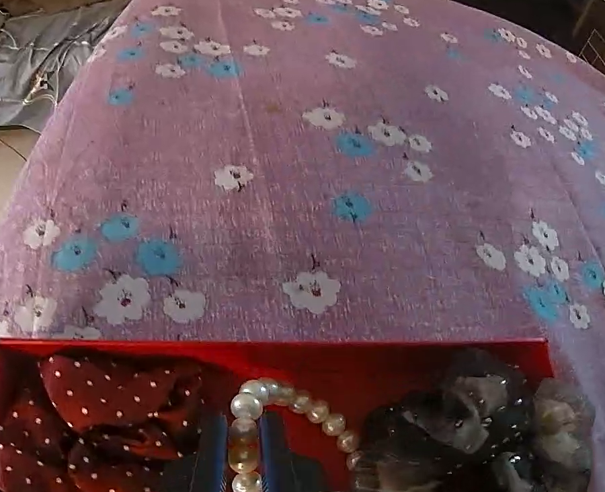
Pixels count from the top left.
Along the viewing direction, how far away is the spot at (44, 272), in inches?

Estimated at 6.6 in.

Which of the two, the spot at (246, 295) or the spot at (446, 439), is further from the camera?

It's the spot at (246, 295).

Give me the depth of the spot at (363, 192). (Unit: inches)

About 9.3 in.

